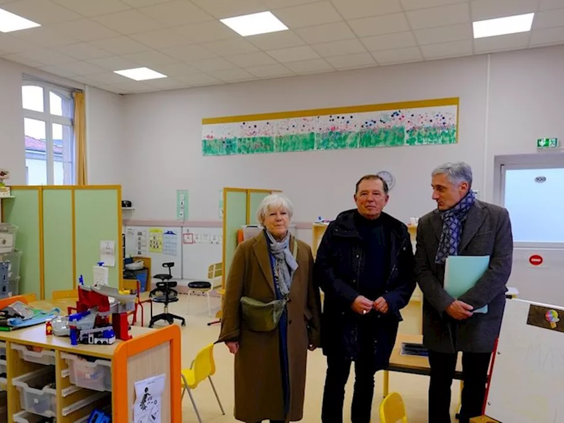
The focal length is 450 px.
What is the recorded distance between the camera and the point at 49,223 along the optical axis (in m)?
4.68

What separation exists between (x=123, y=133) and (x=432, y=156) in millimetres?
5121

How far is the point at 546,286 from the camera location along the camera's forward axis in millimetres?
5803

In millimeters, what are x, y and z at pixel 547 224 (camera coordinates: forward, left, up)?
(5845, -3260, -166)

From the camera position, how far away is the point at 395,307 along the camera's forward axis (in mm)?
2342

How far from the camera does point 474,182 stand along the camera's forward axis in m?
6.00

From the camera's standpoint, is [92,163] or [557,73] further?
[92,163]

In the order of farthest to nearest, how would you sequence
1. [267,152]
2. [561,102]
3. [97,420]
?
[267,152] > [561,102] > [97,420]

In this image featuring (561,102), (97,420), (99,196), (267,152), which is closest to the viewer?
(97,420)

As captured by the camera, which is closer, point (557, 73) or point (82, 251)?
point (82, 251)

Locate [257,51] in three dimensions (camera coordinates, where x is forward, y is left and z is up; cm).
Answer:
(559, 31, 198)

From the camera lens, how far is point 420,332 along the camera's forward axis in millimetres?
5102

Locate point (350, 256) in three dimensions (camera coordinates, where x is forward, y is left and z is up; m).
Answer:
(2.41, -0.35, -0.24)

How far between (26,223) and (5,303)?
2471 mm

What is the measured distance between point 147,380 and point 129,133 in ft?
21.1

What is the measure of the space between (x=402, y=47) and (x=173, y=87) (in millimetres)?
3690

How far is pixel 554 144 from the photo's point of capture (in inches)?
220

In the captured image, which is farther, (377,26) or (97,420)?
(377,26)

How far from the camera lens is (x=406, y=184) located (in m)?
6.25

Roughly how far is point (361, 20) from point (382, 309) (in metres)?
3.39

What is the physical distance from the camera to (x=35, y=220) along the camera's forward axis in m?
4.79

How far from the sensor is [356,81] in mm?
6442

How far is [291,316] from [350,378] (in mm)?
2020
